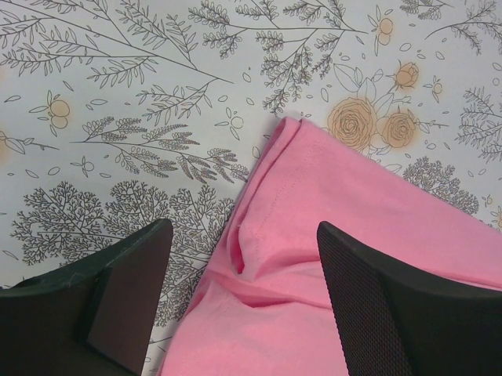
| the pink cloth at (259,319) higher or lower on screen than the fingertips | lower |
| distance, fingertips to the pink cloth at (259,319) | 120 millimetres |
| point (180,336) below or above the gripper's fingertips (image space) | below |
